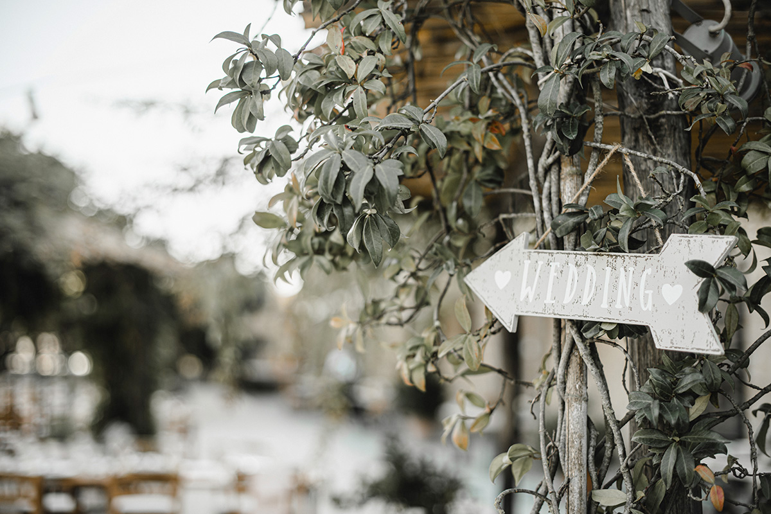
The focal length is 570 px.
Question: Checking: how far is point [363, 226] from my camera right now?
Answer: I'd estimate 856 millimetres.

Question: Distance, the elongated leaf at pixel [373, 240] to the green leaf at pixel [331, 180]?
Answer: approx 125 millimetres

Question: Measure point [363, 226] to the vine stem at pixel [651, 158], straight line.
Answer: It's about 455 millimetres.

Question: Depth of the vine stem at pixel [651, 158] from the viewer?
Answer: Its depth is about 875 millimetres.

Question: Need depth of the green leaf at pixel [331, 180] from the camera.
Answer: Maybe 770 millimetres.

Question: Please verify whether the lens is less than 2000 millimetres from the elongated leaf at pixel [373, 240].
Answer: yes

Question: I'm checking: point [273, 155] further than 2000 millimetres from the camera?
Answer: no

